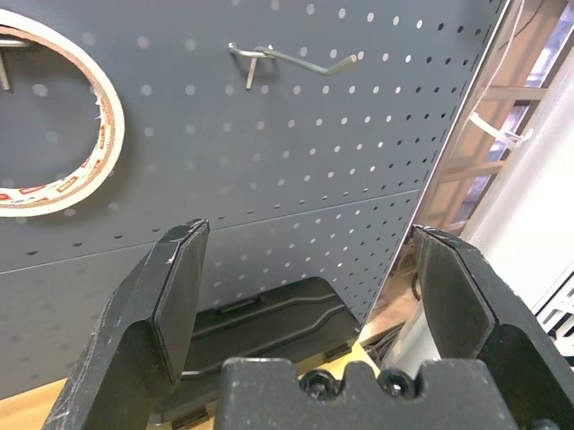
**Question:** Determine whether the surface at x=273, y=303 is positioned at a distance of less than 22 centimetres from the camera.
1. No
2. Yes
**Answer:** 1

